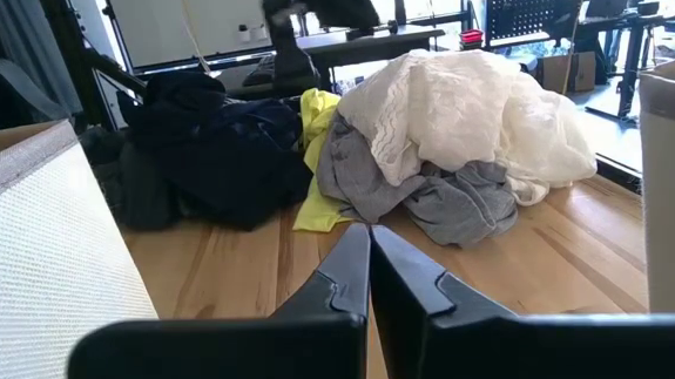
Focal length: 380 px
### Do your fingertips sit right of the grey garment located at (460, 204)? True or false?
False

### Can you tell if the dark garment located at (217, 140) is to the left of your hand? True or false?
True

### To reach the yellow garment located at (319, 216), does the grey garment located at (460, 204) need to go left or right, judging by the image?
Left

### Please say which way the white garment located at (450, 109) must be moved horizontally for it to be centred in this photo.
Left

